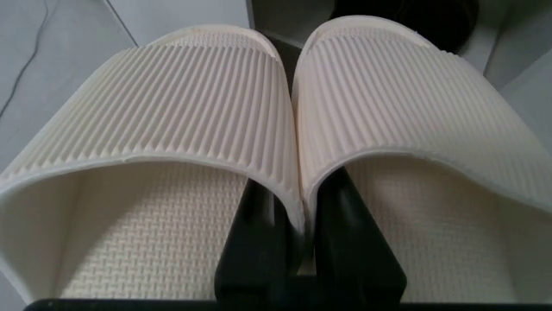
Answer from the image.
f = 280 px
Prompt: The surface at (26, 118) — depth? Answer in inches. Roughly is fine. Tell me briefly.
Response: About 37 inches from the camera.

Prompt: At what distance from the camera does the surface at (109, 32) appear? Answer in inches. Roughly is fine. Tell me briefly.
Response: 42 inches from the camera.

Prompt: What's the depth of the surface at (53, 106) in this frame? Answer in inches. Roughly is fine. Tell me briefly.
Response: 37 inches or so.

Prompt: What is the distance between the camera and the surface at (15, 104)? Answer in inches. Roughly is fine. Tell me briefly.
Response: 38 inches from the camera.

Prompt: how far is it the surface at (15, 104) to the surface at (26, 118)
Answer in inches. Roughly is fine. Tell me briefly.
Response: About 3 inches.

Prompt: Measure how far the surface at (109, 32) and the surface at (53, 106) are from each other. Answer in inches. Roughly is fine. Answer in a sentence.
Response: I'd say 14 inches.

